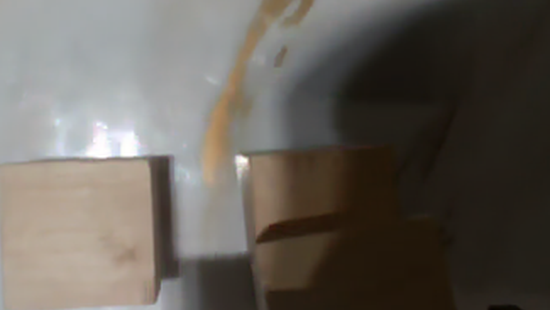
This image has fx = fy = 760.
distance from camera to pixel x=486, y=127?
The z-distance from the camera to pixel x=486, y=127 is 31.0 centimeters.

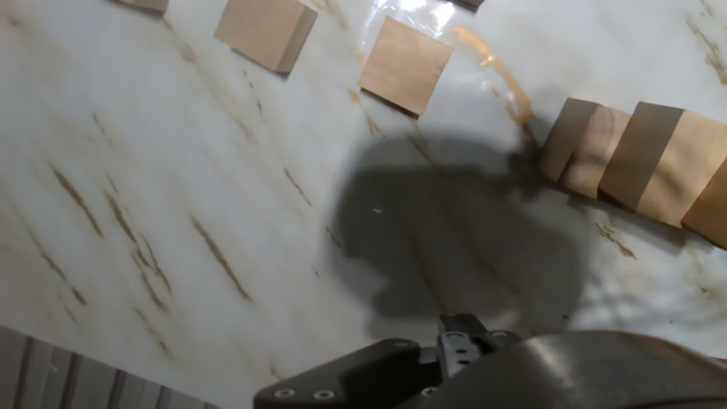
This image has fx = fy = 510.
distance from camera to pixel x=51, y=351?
The z-distance from the camera to pixel x=51, y=351 is 48.4 centimeters.

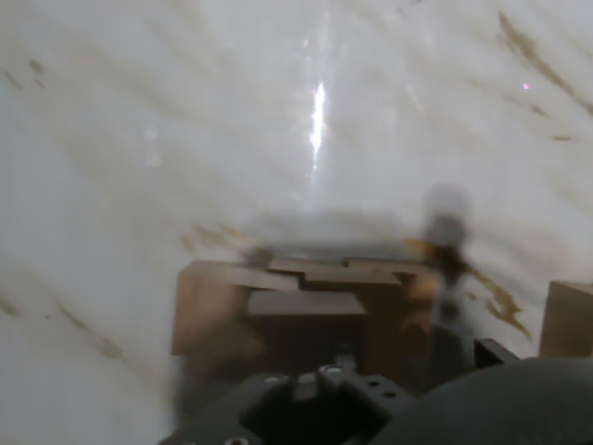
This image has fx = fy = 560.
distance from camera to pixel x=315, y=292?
The z-distance from the camera to pixel x=315, y=292 is 26.3 centimeters.

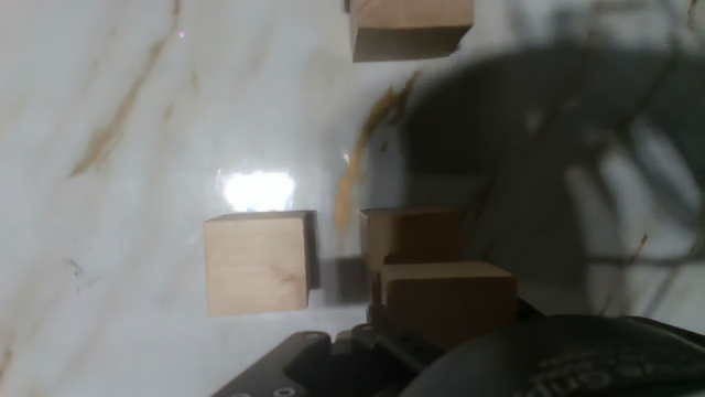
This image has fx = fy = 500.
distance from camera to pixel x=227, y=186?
The z-distance from the camera to pixel x=227, y=186 is 29.8 centimeters.

